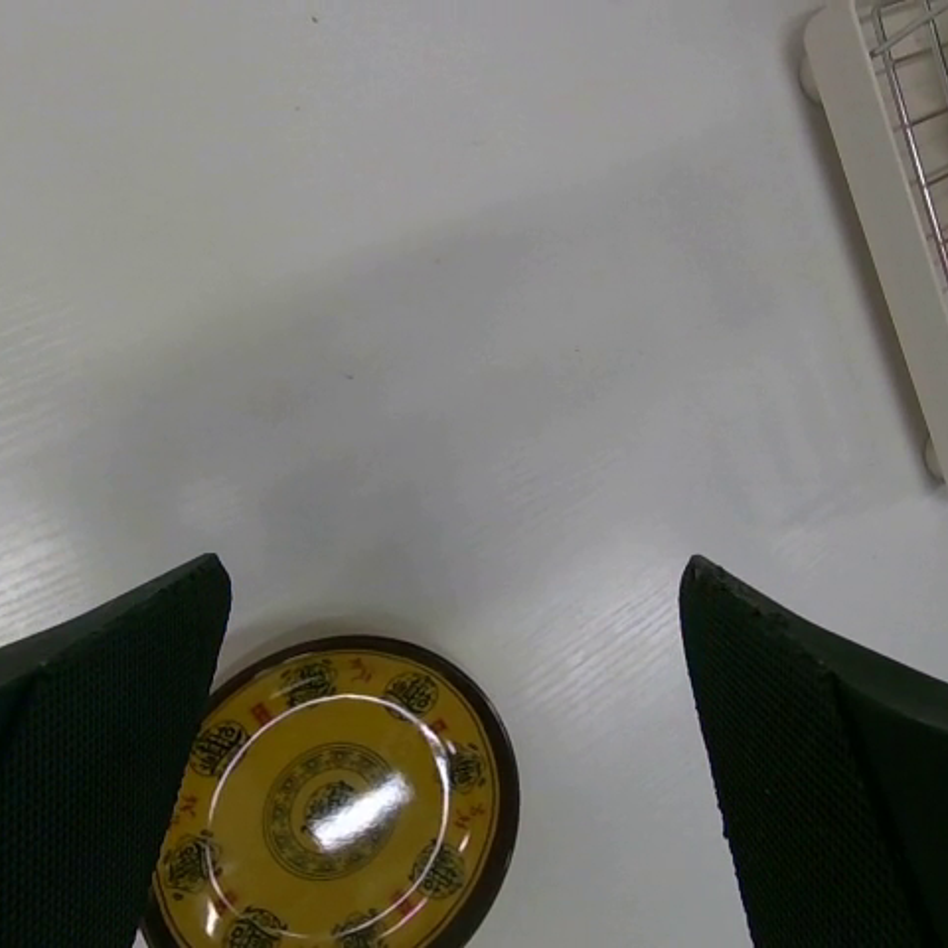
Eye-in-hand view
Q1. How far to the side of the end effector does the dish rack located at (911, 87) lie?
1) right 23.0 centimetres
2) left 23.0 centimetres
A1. 1

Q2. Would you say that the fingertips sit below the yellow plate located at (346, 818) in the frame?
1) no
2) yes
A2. 1

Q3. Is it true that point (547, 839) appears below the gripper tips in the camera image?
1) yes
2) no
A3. 1

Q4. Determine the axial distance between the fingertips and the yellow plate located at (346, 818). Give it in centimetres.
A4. 1.0 centimetres

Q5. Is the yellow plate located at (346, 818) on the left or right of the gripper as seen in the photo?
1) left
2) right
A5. 1

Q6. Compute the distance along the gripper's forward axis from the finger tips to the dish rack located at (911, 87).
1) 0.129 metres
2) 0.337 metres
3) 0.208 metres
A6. 2

